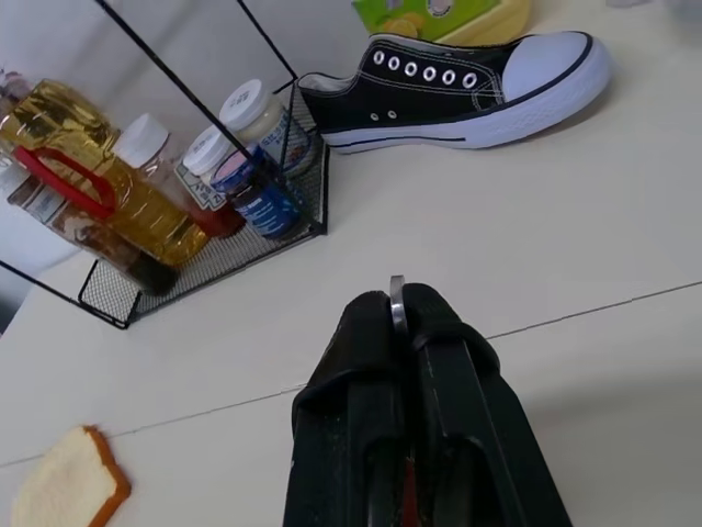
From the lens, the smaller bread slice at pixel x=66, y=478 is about 15.5 inches away.
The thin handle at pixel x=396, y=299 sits 3.3 inches from the camera.
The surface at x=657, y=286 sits 8.5 inches from the camera.
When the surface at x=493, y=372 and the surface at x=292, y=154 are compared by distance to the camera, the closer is the surface at x=493, y=372.
